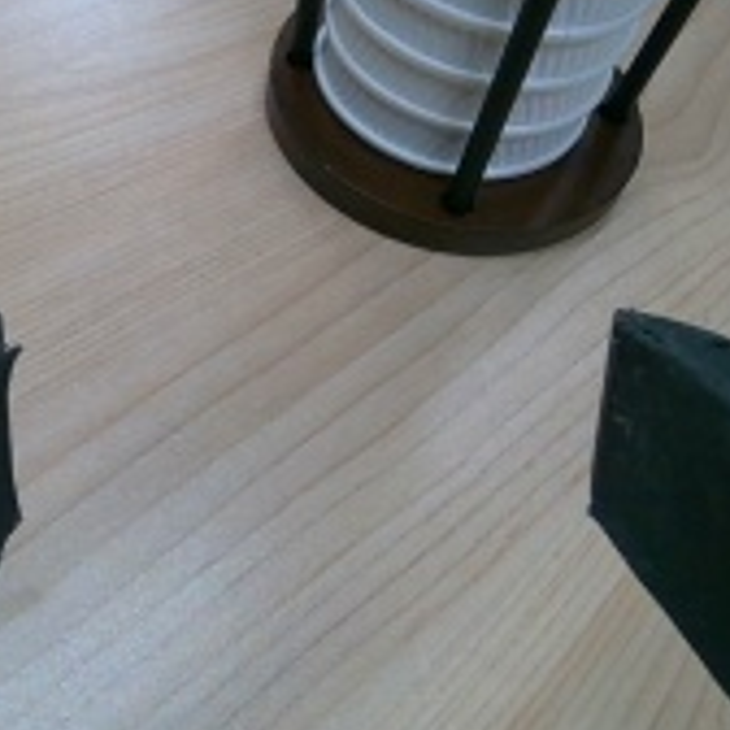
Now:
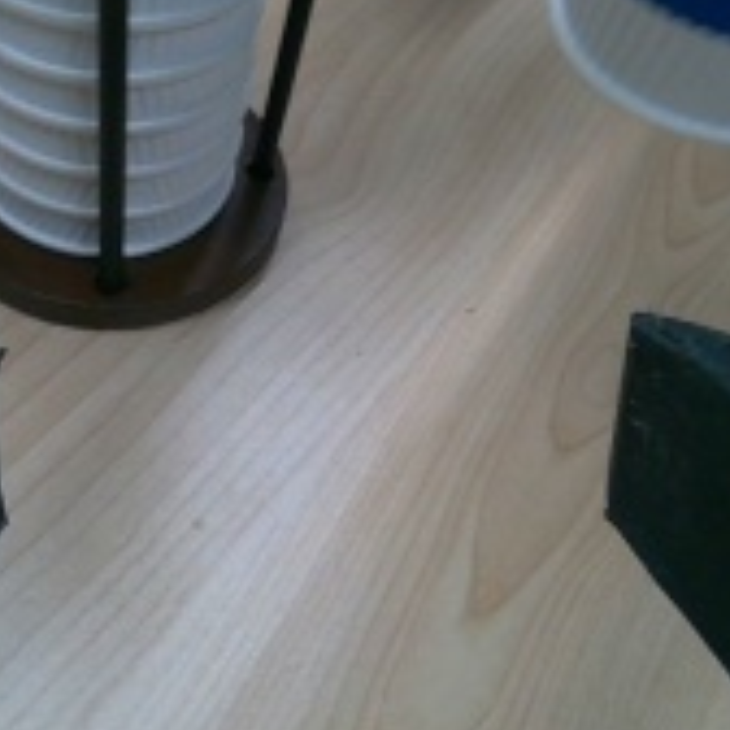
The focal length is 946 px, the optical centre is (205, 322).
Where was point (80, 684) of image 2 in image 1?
[403, 601]
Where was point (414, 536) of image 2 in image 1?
out of view
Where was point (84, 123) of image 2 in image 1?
[489, 24]
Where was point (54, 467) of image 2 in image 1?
[382, 379]
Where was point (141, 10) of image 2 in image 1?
out of view
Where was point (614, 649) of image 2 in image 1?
out of view
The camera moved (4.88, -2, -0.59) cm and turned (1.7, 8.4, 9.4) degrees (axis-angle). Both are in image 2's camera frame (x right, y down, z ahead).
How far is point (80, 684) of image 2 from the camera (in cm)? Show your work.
Same point in image 1: (403, 601)
Lens distortion: small
With the camera's turn undone = (403, 601) rotated by (-1.7, -8.4, -9.4) degrees = (307, 600)
Disparity in x = 307 - 80 = 227 px
Pixels from centre = 307 - 205 = 102 px
Depth = (focal length * move right - pixels from centre * move ahead) / disparity = (946 * 4.88 - 102 * (-0.59)) / 227 = (4616.48 - (-60.18)) / 227 = 4676.66 / 227 = 20.6 cm
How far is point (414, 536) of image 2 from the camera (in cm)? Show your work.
Same point in image 1: out of view, so can't triangulate
Estimated depth ~ 23.4 cm
